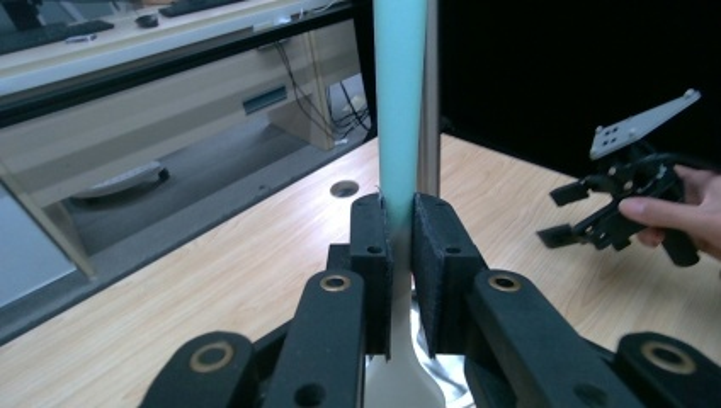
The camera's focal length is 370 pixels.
Of the handle at (400, 94) and the spot at pixel (323, 102), the shallower in depth is the handle at (400, 94).
Looking through the camera, the spot at pixel (264, 63) is about 1.501 m away.
Out of the spot at pixel (165, 67) and the spot at pixel (522, 221), closest to the camera is the spot at pixel (522, 221).
In camera coordinates, the spot at pixel (476, 58) has a depth of 1.072 m.
Measured from the camera, the spot at pixel (70, 126) is 1.169 m away.
The estimated distance from the handle at (400, 94) to the spot at pixel (476, 58) is 1.117 m.
Taking depth into account, the spot at pixel (165, 67) and the spot at pixel (698, 223) are 1.124 m apart.
